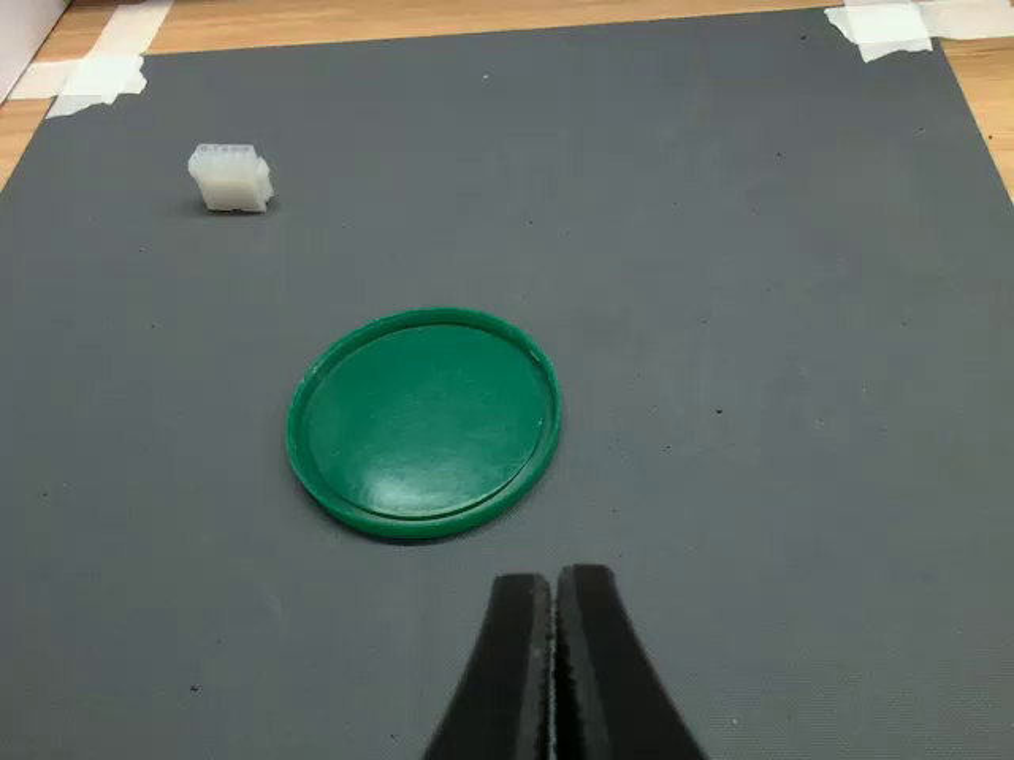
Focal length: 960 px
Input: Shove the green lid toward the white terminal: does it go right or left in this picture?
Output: Left
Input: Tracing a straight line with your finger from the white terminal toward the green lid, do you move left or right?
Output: Right
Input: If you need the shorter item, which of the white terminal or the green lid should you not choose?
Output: The green lid
